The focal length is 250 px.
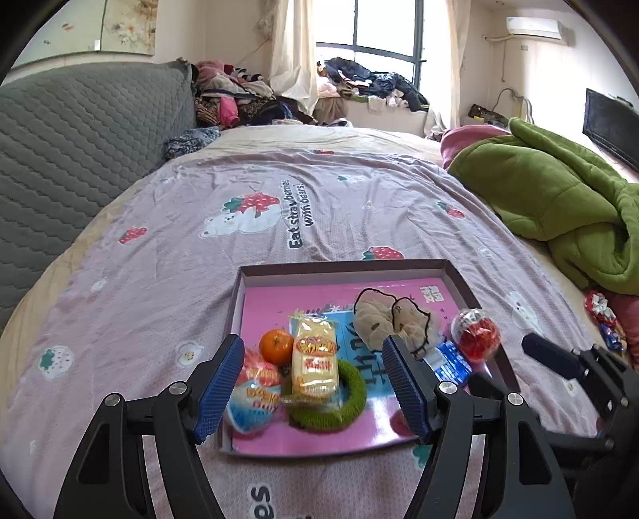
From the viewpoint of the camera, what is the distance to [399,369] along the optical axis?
0.303ft

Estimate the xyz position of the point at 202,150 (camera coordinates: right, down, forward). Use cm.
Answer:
(-51.0, -55.4, 92.6)

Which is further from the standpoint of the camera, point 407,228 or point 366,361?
point 407,228

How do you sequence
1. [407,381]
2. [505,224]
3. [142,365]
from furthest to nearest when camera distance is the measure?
[505,224]
[142,365]
[407,381]

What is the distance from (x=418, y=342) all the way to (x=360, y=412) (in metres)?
0.081

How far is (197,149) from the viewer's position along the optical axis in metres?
0.940

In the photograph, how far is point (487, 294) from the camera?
31.8cm

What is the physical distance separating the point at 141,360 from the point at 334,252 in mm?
311

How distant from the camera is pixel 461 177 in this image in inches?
24.71

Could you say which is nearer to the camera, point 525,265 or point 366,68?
point 525,265

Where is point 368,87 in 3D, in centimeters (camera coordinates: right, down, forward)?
(57.3, -203.3, 207.6)

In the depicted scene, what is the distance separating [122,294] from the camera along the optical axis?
286 mm

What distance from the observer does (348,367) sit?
8.64 inches

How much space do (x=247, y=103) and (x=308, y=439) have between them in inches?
74.21

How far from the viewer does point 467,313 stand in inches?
9.33

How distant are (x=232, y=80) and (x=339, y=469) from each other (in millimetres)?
2050

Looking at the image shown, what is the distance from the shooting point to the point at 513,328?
26.6 centimetres
